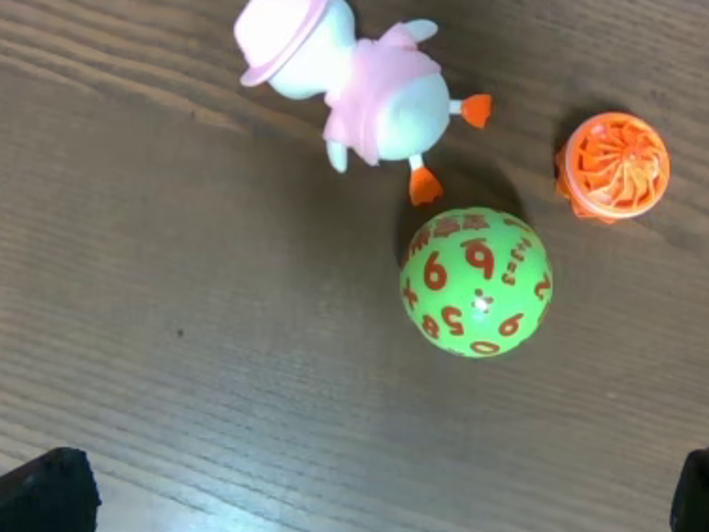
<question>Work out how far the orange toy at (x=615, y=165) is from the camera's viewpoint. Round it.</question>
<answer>about 29 centimetres</answer>
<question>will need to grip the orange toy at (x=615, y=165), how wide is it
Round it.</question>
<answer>about 5 centimetres</answer>
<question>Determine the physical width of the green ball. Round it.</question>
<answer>about 6 centimetres</answer>
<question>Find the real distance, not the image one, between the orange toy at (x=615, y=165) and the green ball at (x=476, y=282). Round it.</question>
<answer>about 11 centimetres</answer>
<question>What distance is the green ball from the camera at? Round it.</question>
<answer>about 24 centimetres</answer>
